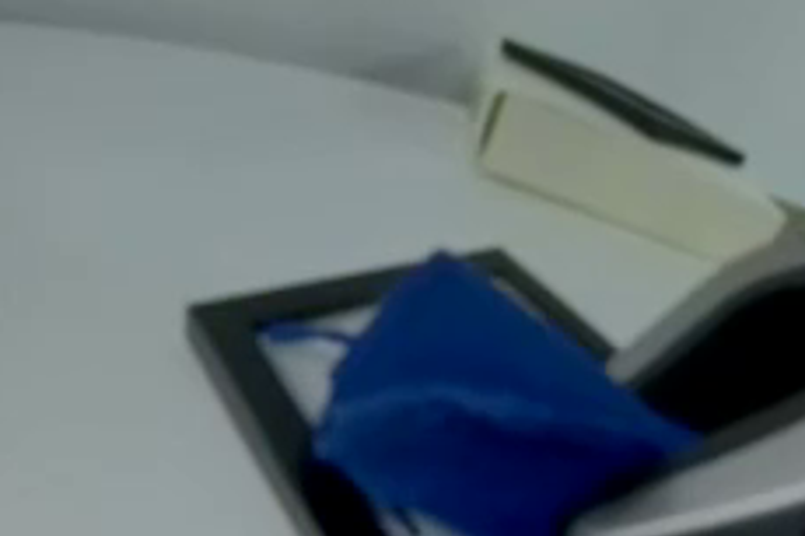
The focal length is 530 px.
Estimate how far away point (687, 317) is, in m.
0.134
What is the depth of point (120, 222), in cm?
20.3
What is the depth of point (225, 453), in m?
0.136
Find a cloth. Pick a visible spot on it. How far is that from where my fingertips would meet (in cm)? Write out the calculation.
Where the fingertips would meet: pixel (421, 533), depth ≈ 11.0 cm
Cloth: pixel (467, 411), depth ≈ 10.4 cm
Forward = object depth - fingertip depth = 10.4 - 11.0 = -0.6 cm
Right of the fingertips ≈ 0.9 cm
Down from the fingertips ≈ -2.9 cm
Total distance = sqrt(forward^2 + right^2 + down^2) = sqrt((-0.6)^2 + 0.9^2 + (-2.9)^2) = 3.1 cm
